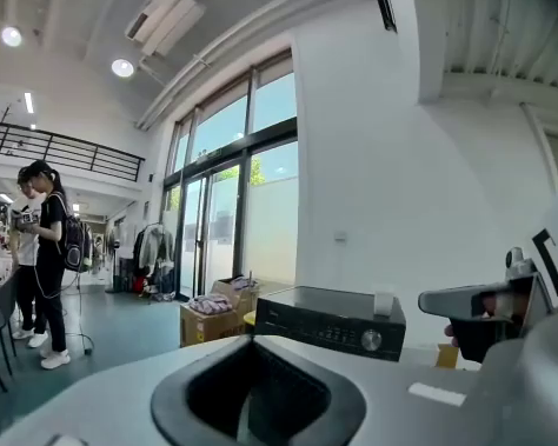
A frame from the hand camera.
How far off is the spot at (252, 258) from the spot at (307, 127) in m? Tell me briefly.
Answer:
The spot at (307, 127) and the spot at (252, 258) sit about 1.60 m from each other.
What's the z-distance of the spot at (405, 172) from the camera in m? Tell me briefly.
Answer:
The range from the camera to the spot at (405, 172) is 1.26 m.
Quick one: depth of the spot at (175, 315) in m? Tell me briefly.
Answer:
Seen from the camera, the spot at (175, 315) lies at a depth of 2.08 m.
